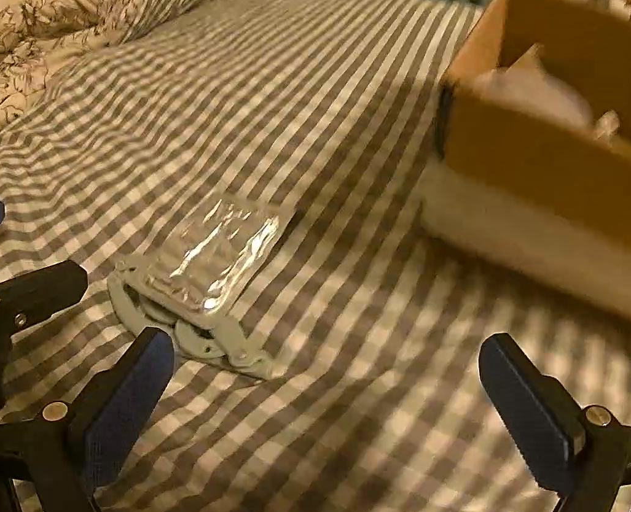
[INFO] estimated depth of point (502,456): 13.2 centimetres
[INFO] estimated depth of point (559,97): 14.1 centimetres
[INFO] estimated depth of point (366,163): 25.9 centimetres
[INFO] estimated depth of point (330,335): 19.0 centimetres
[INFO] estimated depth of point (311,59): 35.2 centimetres
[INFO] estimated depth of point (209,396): 18.1 centimetres
